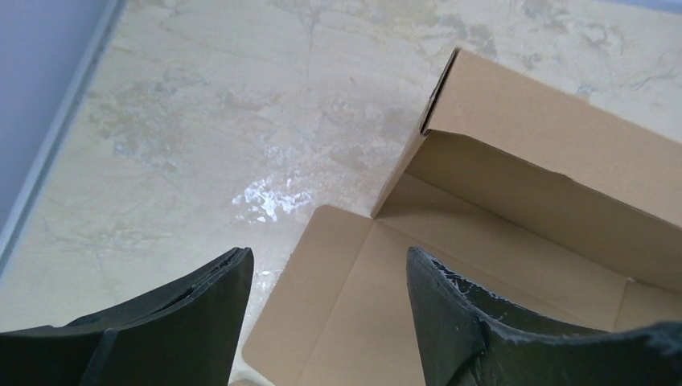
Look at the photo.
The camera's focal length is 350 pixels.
1. Looking at the image, is the cardboard at column 548, row 219 situated on the gripper's left or right?
right
2. What forward distance along the approach axis separates the fingertips from the cardboard at column 548, row 219 in cm? Number only.
10.2
